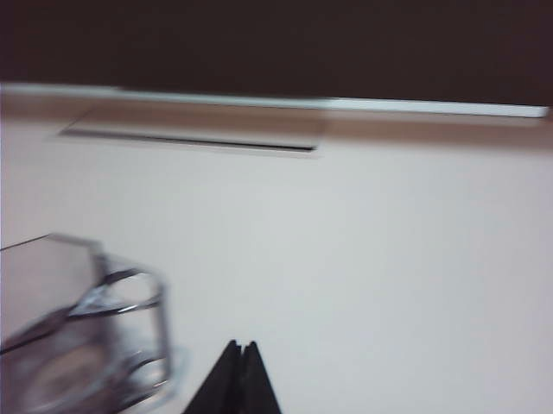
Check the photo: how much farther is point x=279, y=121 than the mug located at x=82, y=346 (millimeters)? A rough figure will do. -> about 322 millimetres
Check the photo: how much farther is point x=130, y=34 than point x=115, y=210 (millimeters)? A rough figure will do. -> about 171 millimetres
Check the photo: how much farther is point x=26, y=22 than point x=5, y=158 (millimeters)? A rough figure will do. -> about 98 millimetres
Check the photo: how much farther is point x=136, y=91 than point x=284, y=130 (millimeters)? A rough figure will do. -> about 94 millimetres
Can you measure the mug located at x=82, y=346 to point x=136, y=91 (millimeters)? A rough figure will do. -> about 495 millimetres
